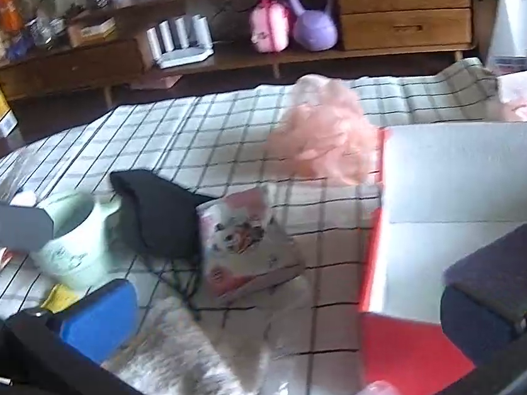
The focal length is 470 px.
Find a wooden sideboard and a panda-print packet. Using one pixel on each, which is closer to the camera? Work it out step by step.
Wooden sideboard: pixel (411, 6), depth ≈ 162.6 cm
Panda-print packet: pixel (250, 253), depth ≈ 42.1 cm
Compare the depths: 42.1 < 162.6
Closer to the camera: panda-print packet
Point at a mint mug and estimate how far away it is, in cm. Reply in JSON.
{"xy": [75, 256], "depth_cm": 39.9}
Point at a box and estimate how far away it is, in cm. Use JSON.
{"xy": [459, 185], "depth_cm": 40.8}
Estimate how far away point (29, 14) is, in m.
2.123
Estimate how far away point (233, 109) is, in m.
0.717
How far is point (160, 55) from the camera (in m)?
1.975
